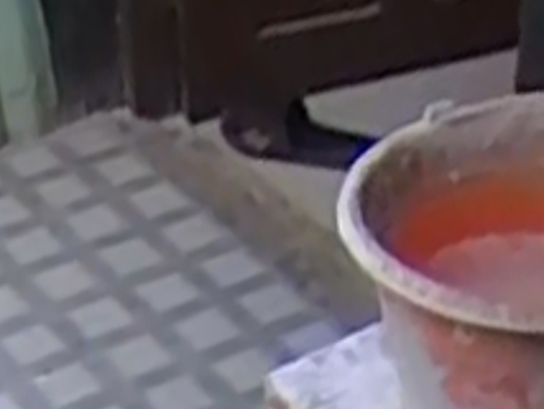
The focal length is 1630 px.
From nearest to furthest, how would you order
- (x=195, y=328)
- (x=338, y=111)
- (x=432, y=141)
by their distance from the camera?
(x=432, y=141)
(x=195, y=328)
(x=338, y=111)

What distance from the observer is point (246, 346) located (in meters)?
2.076

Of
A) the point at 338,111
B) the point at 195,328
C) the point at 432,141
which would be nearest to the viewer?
the point at 432,141

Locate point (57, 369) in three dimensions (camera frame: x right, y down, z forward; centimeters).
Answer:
(-27.7, 21.3, 209.6)

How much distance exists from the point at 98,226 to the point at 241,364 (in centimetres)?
38.9

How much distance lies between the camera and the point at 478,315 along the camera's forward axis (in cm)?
101.8

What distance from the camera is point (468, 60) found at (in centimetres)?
284.9

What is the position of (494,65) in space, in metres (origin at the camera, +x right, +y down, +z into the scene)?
(0.386, -0.242, 2.871)

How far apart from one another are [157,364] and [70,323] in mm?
179

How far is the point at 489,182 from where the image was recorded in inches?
47.03

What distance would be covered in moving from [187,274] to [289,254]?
0.161 metres

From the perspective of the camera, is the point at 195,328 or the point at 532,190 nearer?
the point at 532,190

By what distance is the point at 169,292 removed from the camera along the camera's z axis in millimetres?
2178

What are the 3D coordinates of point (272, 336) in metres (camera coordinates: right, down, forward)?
(0.000, 0.169, 2.099)

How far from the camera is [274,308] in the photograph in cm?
215.3

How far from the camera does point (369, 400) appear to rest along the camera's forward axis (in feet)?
4.052

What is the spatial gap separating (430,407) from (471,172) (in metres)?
0.185

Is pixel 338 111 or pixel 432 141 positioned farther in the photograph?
pixel 338 111

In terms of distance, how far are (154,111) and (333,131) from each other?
0.289 metres

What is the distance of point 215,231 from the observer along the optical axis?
2305 mm

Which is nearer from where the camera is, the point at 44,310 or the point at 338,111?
the point at 44,310

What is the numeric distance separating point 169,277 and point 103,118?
0.340 meters

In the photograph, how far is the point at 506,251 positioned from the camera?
3.922 ft
